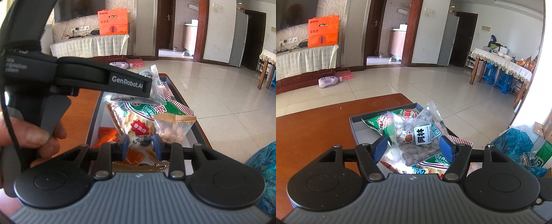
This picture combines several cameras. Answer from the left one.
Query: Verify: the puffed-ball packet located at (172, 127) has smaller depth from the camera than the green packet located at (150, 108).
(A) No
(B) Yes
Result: B
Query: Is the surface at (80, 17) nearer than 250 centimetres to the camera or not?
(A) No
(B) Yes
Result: B
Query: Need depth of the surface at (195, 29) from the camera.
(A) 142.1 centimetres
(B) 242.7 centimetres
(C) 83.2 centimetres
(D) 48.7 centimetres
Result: B
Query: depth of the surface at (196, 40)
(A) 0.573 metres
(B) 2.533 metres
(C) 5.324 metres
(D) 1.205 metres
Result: B
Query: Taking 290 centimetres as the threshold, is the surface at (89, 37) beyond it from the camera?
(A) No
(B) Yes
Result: A
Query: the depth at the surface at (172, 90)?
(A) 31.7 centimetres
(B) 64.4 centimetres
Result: A
